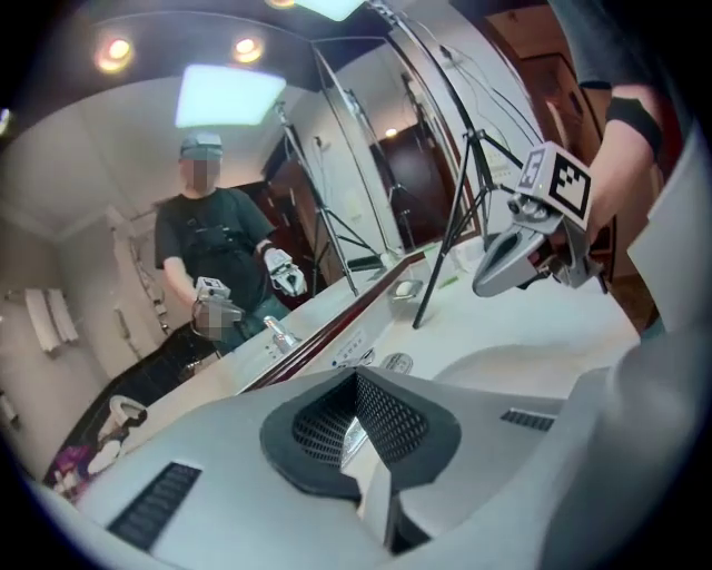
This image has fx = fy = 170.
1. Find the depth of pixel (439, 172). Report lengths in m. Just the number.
0.669
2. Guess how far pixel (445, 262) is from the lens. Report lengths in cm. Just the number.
54.9
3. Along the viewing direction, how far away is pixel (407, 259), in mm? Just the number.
568
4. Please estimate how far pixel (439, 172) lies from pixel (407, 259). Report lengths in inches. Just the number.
20.3
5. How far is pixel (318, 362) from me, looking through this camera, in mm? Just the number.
294
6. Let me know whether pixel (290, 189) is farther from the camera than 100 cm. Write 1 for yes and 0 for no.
1
